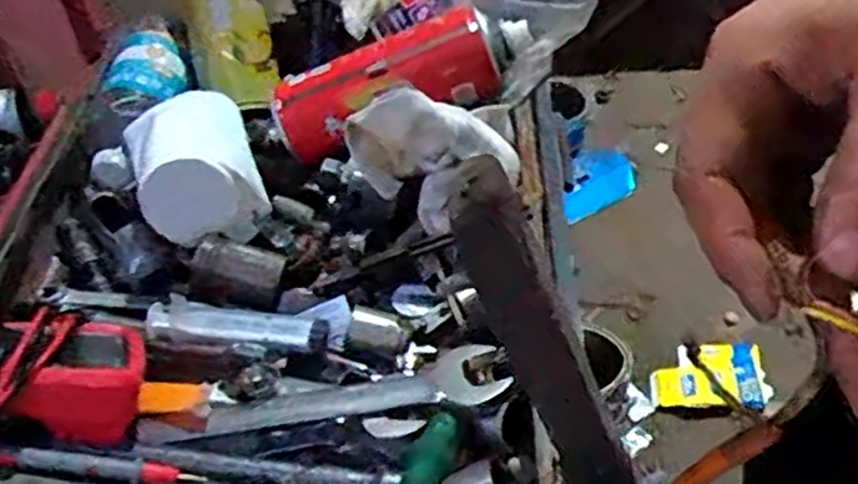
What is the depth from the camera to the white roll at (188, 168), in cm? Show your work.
Opposite edges: (191, 90), (241, 241)
Real span across the line of sight ≈ 10.9 cm
Span in the image = √((241 − 191)² + (241 − 90)²) = 159 px
Focal length ≈ 830 px
Depth = focal length × real span ÷ span in the image = 830 × 10.9 ÷ 159 = 56.9 cm
